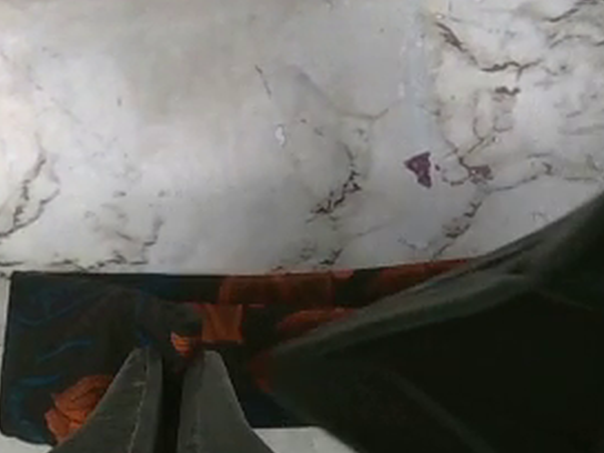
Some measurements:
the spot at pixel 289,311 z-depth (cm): 21
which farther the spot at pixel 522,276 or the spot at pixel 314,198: spot at pixel 314,198
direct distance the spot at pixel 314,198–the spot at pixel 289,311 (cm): 3
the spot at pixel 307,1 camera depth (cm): 22
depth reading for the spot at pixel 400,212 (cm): 23
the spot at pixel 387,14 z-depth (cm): 23
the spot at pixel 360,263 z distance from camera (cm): 23
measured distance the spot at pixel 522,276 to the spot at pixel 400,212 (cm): 9
